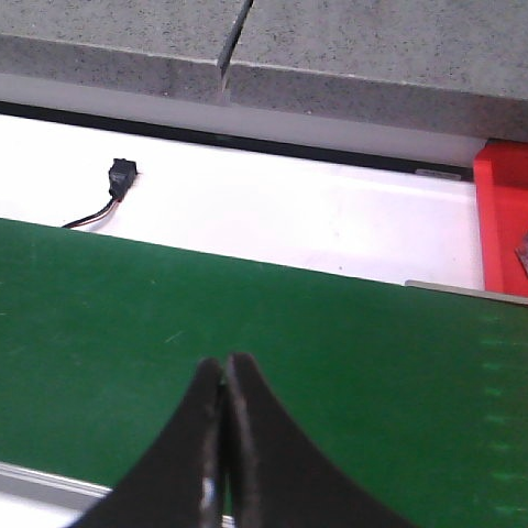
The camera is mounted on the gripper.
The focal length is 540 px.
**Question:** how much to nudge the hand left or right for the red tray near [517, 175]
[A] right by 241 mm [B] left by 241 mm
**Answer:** A

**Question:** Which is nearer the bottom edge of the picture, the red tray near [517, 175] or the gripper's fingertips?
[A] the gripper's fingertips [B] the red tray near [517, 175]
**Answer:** A

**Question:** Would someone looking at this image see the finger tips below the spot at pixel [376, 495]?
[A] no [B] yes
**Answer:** A

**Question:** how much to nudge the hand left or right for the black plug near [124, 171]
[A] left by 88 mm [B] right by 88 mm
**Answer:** A

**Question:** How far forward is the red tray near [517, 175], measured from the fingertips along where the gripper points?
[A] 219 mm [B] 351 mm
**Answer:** B

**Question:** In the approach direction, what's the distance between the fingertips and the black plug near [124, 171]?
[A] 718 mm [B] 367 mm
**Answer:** B

